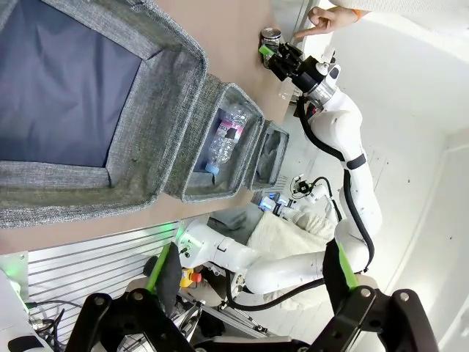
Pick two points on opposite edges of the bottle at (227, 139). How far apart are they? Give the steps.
Real size ≈ 5.0 cm
Edge pixels: (215, 134), (236, 143)
Apparent size = √((236 − 215)² + (143 − 134)²) = 23 px
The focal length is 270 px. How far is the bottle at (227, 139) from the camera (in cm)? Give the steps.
Distance = focal length × real size / apparent size = 270 × 5.0 / 23 = 58.7 cm
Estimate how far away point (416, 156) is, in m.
3.10
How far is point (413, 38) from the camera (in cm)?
154.4
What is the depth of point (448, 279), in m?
1.83
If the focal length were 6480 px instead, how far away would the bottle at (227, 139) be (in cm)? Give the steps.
Distance = focal length × real size / apparent size = 6480 × 5.0 / 23 = 1408.7 cm
